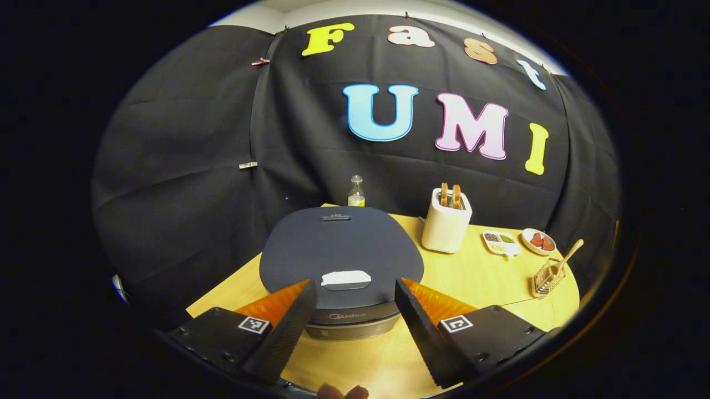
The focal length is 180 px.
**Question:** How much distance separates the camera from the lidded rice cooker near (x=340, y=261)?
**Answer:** 20.4 centimetres.

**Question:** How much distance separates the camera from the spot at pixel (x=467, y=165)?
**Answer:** 63.4 centimetres.

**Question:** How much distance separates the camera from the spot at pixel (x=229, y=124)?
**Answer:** 60.2 centimetres.

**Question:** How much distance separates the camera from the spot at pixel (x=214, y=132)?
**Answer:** 53.9 centimetres.

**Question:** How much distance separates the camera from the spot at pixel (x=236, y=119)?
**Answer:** 62.9 centimetres.

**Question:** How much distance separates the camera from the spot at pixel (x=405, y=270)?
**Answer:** 18.9 centimetres.

